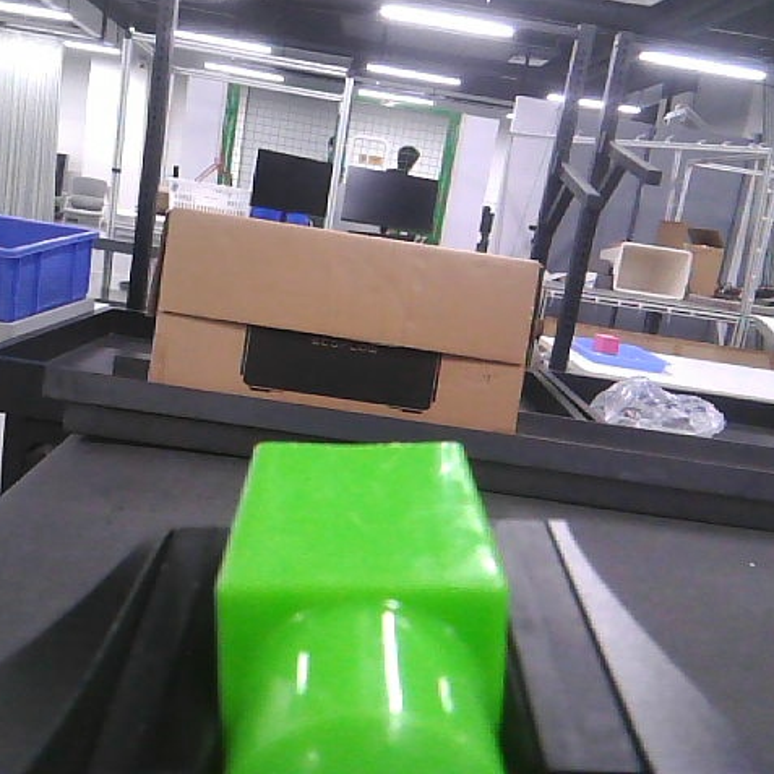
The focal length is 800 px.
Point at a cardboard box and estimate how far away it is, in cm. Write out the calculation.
Pixel: (346, 310)
Edges: (157, 293), (529, 350)
Span in the image = sqrt((529 - 157)^2 + (350 - 293)^2) = 376 px
Real span ≈ 45.5 cm
Depth = focal length * real span / span in the image = 800 * 45.5 / 376 = 96.8 cm
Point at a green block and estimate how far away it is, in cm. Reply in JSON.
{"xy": [359, 578], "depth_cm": 8.1}
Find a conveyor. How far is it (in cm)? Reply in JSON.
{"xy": [753, 612], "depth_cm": 77.4}
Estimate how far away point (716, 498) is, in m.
0.992
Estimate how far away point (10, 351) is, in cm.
137.2
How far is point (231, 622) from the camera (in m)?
0.081
